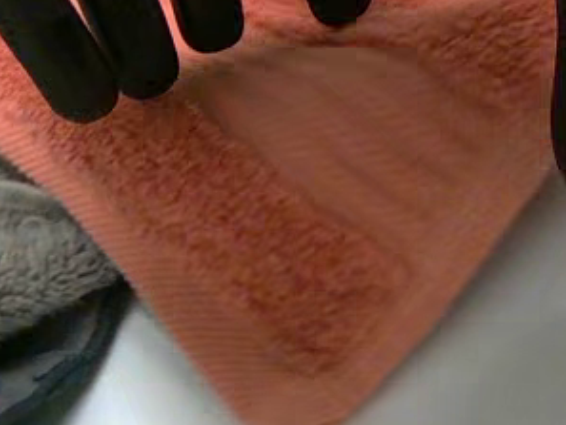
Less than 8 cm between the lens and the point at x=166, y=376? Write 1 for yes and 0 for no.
0
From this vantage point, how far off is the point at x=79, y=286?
Around 18 cm
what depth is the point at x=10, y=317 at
Around 17 cm
